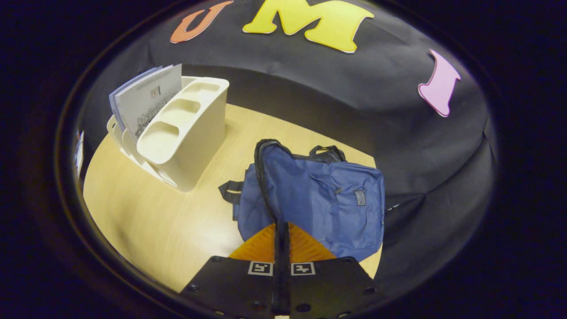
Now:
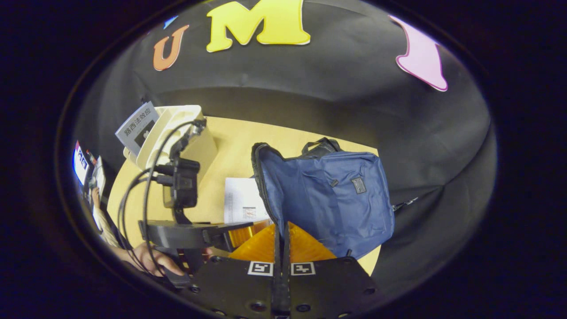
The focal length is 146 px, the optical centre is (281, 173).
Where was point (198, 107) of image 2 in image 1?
[226, 82]
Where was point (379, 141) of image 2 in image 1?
[377, 151]
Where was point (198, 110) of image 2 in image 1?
[226, 85]
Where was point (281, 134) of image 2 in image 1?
[292, 132]
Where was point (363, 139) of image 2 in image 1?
[363, 146]
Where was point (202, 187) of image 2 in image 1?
[205, 177]
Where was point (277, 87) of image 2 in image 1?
[306, 84]
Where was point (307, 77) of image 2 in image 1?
[339, 82]
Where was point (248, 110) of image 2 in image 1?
[263, 100]
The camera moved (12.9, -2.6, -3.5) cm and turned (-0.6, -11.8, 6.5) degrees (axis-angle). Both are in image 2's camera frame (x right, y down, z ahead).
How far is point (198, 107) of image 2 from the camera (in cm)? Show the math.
In image 1: (226, 82)
Lens distortion: too large to triangulate
Estimated depth ≈ 32.2 cm
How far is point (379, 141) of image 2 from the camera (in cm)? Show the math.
In image 1: (377, 151)
Lens distortion: too large to triangulate
Estimated depth ≈ 45.6 cm
